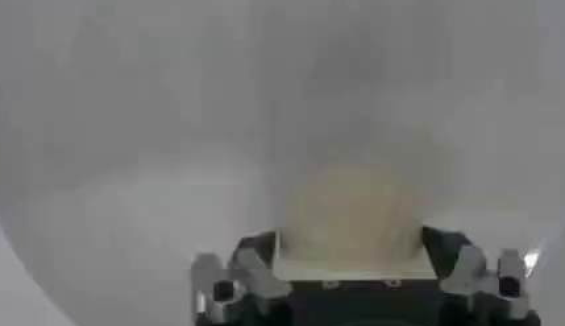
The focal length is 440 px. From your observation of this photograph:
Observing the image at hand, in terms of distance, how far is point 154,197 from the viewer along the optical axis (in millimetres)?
233

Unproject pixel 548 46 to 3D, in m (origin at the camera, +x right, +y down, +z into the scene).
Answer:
(0.154, -0.067, 0.232)

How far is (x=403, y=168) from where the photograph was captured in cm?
24.4

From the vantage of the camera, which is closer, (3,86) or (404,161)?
(3,86)

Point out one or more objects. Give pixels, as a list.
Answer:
- bun (352, 213)

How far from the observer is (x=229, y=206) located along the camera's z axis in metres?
0.238

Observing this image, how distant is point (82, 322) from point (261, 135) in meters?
0.133

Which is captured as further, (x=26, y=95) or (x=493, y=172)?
(x=493, y=172)

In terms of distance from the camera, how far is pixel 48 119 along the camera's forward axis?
21.6 centimetres

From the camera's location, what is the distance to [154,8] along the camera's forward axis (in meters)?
0.216

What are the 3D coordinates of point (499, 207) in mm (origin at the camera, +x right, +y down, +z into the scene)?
(131, 27, 250)

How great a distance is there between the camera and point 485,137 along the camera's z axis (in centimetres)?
24.2

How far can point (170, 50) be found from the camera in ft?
0.726

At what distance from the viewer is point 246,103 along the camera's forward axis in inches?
9.06

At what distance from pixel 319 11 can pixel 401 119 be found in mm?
74

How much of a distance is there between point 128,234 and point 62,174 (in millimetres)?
43
